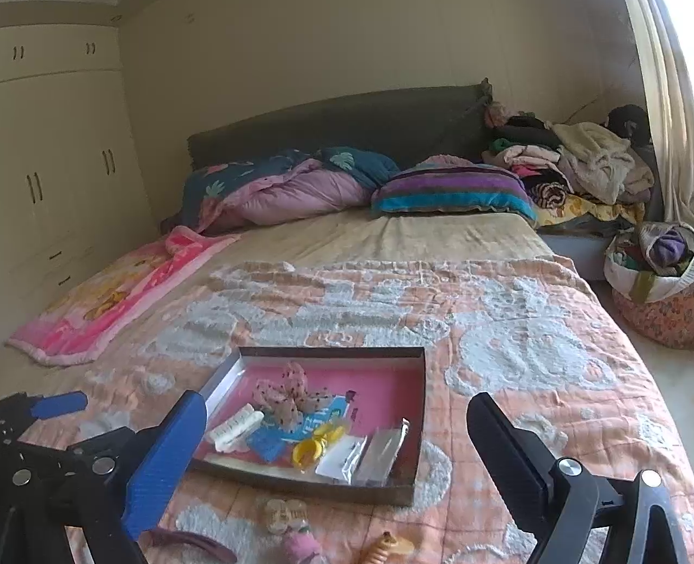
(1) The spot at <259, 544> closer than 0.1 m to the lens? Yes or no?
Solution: No.
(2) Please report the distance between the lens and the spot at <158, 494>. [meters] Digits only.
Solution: 0.07
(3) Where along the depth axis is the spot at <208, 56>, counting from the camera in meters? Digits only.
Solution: 2.09
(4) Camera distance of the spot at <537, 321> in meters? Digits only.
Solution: 0.52
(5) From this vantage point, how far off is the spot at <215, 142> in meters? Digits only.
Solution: 2.23
